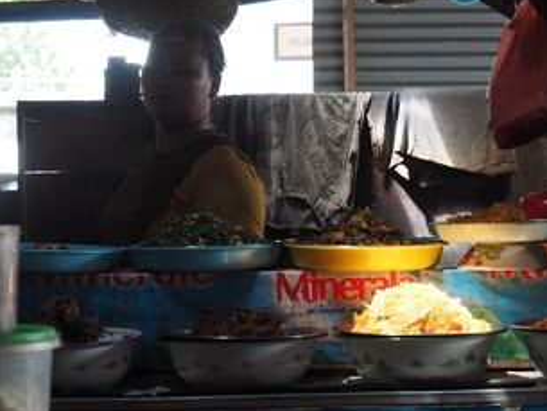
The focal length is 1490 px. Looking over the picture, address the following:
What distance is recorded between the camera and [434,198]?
36.1 ft

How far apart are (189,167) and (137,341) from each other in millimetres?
1736

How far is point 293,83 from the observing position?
1960 cm

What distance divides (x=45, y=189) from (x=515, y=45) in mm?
3176

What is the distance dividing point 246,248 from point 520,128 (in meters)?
2.64

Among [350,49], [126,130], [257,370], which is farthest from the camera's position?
[350,49]

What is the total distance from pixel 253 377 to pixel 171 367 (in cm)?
61

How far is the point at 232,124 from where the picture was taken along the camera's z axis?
10695 mm

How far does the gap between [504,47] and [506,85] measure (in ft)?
0.70

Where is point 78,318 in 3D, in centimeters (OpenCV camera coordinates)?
(-66, 38, 499)

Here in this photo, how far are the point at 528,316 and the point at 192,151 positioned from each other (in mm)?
1888

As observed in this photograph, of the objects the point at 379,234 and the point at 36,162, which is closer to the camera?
the point at 379,234

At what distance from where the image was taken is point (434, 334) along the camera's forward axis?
4.95 metres

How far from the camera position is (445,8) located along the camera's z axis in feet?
46.0

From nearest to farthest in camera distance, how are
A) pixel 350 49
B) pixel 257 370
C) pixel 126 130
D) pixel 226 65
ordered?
pixel 257 370 → pixel 226 65 → pixel 126 130 → pixel 350 49

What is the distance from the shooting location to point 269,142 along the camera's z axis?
35.2 feet

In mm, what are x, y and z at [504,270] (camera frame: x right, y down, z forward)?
(847, 235, 5531)

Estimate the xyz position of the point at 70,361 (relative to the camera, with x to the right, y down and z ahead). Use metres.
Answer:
(-0.67, 0.52, 4.93)

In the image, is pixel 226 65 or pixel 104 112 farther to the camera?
pixel 104 112

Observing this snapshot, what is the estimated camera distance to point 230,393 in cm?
497

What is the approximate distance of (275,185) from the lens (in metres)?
10.7

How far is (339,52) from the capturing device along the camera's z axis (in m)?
13.9
